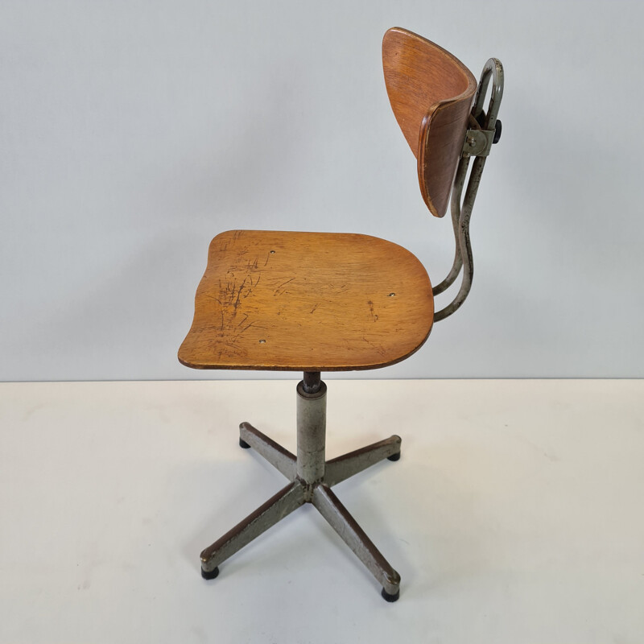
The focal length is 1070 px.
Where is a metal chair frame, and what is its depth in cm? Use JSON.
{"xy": [314, 392], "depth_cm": 172.7}
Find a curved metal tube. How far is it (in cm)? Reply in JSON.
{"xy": [471, 191], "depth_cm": 156.0}
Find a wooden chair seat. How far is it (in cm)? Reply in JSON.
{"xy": [307, 303], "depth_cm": 160.9}
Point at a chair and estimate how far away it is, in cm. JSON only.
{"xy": [344, 294], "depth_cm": 163.7}
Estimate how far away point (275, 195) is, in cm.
200.2
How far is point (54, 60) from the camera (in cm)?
186.1
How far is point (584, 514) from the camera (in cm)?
184.7
